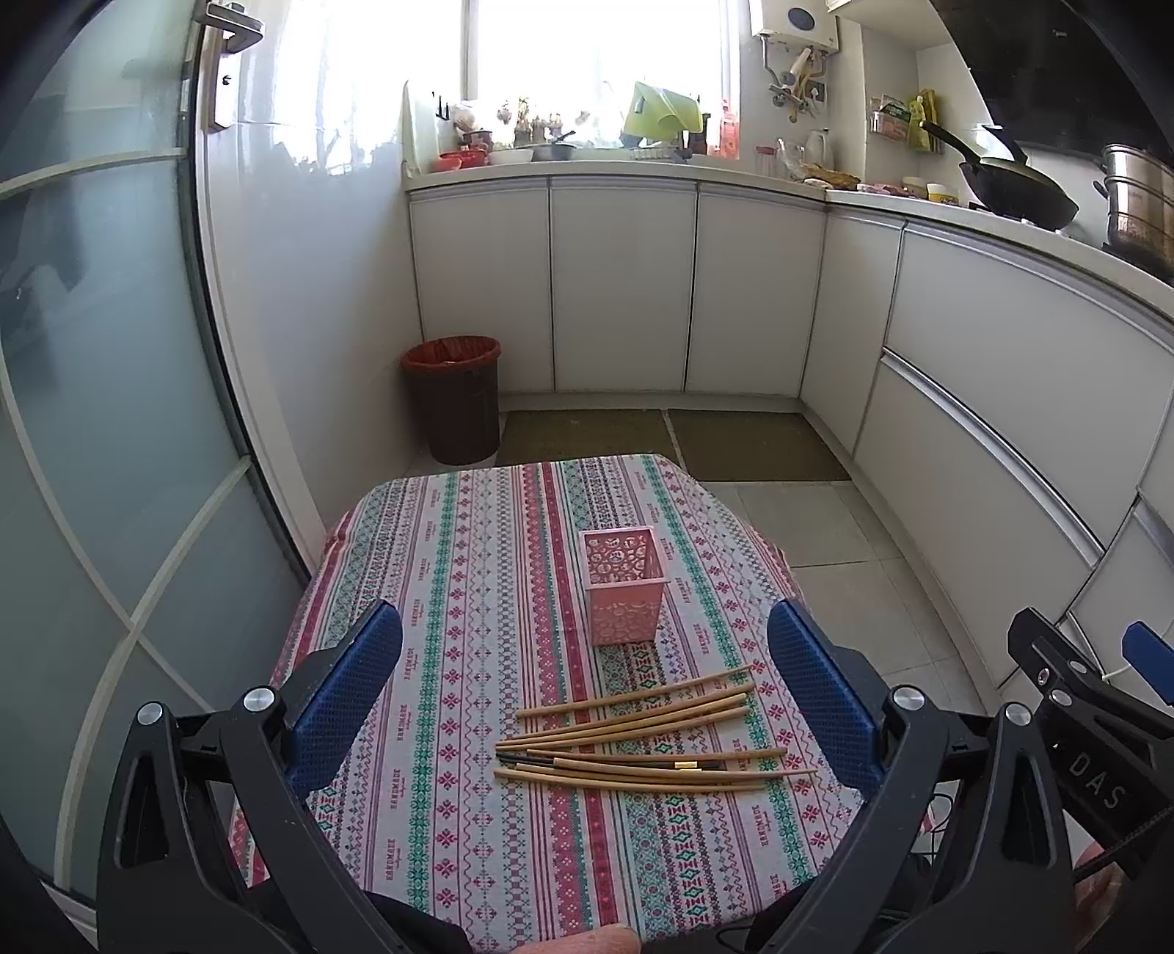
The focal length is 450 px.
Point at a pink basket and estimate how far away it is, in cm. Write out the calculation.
Position in the image: (621, 561)
Edges: (620, 527), (630, 641)
Span in pixels = sqrt((630 - 620)**2 + (641 - 527)**2) = 114 px
Actual span ~ 11.8 cm
Distance = focal length * actual span / span in pixels = 450 * 11.8 / 114 = 46.6 cm
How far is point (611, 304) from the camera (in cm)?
121.3
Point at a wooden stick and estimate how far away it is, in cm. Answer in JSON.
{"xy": [662, 690], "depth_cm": 39.7}
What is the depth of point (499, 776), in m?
0.325
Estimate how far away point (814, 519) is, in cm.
99.9
